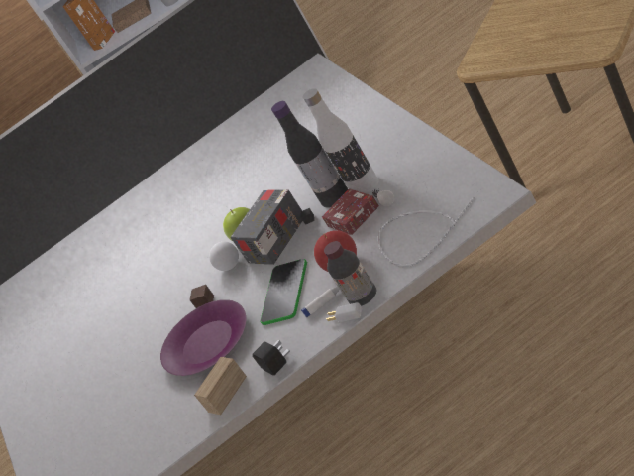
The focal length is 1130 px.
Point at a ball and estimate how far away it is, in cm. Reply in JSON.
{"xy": [224, 256], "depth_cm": 215.2}
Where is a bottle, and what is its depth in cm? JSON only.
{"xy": [349, 275], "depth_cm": 188.3}
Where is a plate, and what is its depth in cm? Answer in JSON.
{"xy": [203, 337], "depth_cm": 206.3}
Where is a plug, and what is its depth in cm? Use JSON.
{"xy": [346, 312], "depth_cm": 190.1}
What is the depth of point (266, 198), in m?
2.172
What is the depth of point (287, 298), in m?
2.022
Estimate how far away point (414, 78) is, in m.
3.903
